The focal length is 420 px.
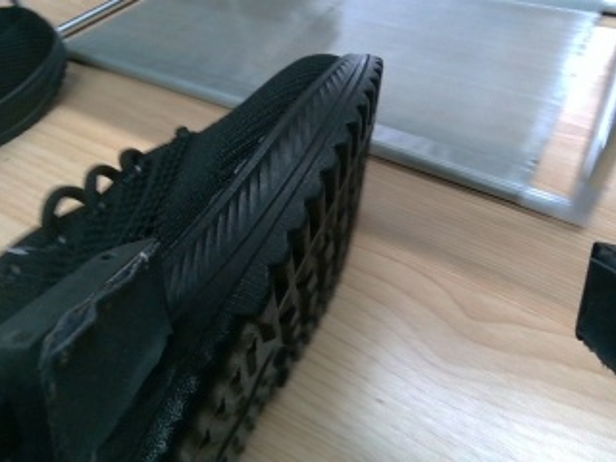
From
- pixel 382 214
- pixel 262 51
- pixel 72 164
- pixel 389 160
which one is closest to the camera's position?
pixel 382 214

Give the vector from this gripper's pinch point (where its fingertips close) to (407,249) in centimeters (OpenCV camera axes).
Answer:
(3.6, 0.3, 10.6)

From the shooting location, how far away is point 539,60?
0.310m

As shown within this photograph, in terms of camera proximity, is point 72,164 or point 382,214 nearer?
point 382,214

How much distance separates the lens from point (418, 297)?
0.654 ft

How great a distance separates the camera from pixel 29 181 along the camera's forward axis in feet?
0.944

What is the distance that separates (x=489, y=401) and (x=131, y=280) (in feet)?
0.501

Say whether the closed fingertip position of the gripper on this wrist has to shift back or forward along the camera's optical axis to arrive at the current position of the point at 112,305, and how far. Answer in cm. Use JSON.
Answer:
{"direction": "back", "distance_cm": 4.4}

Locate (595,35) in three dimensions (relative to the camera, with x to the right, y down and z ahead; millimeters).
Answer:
(235, -160, 324)

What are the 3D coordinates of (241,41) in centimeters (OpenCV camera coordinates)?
(-5.9, -17.0, 37.8)

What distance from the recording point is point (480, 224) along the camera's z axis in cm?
22.2

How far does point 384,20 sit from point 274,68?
118mm

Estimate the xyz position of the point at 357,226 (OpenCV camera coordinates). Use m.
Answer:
(0.028, -0.003, 0.231)

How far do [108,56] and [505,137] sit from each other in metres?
0.342

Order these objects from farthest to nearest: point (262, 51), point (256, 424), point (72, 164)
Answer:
point (262, 51)
point (72, 164)
point (256, 424)

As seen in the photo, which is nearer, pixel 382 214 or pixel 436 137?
pixel 382 214

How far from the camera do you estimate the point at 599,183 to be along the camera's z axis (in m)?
0.194

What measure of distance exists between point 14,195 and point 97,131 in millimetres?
70

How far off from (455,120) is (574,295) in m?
0.139

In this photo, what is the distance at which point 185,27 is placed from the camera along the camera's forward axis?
406 millimetres

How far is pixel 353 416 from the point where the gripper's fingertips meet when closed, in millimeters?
90

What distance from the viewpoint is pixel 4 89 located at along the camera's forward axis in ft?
1.087

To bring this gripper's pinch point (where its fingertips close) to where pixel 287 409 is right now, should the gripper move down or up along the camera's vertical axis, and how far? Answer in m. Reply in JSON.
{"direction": "down", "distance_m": 0.068}

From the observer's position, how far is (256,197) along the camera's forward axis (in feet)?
0.437

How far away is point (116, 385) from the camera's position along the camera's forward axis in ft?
0.227

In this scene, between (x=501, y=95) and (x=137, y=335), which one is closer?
(x=137, y=335)
